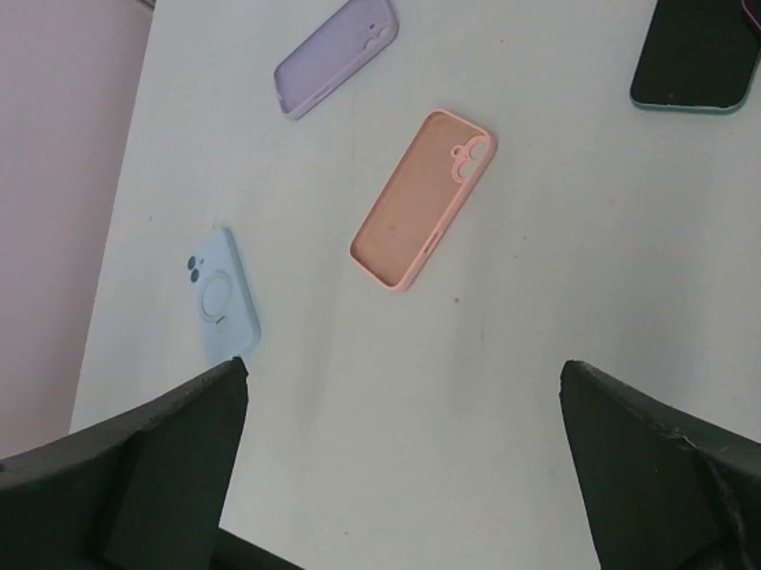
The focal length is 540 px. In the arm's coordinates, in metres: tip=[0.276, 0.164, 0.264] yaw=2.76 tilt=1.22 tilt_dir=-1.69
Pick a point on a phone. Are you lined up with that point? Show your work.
Phone: at (700, 51)
Spot straight below the gripper: (627, 415)
Gap right in the picture ~ 0.073 m
Gap up in the picture ~ 0.226 m
Picture right, in the arm's axes = (cos(yaw), sin(yaw)) = (cos(2.76), sin(2.76)) = (-0.928, 0.372)
Picture up, in the arm's axes = (-sin(yaw), cos(yaw)) = (-0.372, -0.928)
Move = gap right * picture right + gap up * picture up = 0.073 * (-0.928, 0.372) + 0.226 * (-0.372, -0.928) = (-0.152, -0.183) m
New position = tip + move = (0.276, 0.164) + (-0.152, -0.183) = (0.124, -0.019) m
Distance to move = sqrt((-0.152)**2 + (-0.183)**2) = 0.238 m
Lined up (within 0.02 m)? 0.238 >= 0.02, so no
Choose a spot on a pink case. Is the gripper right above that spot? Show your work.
Pink case: at (448, 154)
Spot straight below the gripper: (627, 415)
Gap right in the picture ~ -0.117 m
Gap up in the picture ~ 0.216 m
Picture right, in the arm's axes = (cos(yaw), sin(yaw)) = (cos(2.76), sin(2.76)) = (-0.928, 0.372)
Picture up, in the arm's axes = (-sin(yaw), cos(yaw)) = (-0.372, -0.928)
Move = gap right * picture right + gap up * picture up = -0.117 * (-0.928, 0.372) + 0.216 * (-0.372, -0.928) = (0.028, -0.244) m
New position = tip + move = (0.276, 0.164) + (0.028, -0.244) = (0.304, -0.080) m
Distance to move = sqrt(0.028**2 + (-0.244)**2) = 0.246 m
Lined up (within 0.02 m)? 0.246 >= 0.02, so no
